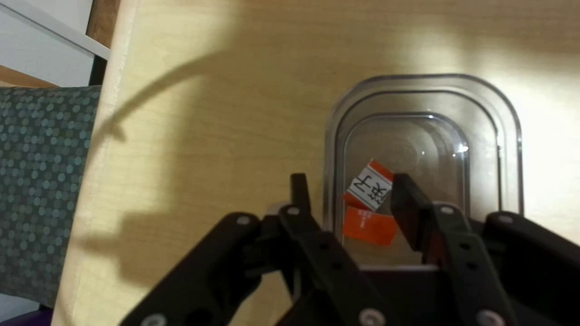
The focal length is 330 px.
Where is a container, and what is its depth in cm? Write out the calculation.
Position in the image: (432, 123)
Edges: (324, 172), (521, 166)
Span in pixels = sqrt((521 - 324)^2 + (172 - 166)^2) = 197 px
Actual span: about 10.9 cm
Distance from the camera = focal length * actual span / span in pixels = 330 * 10.9 / 197 = 18.3 cm
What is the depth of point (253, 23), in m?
0.22
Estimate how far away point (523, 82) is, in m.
0.19
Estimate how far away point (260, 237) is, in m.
0.12
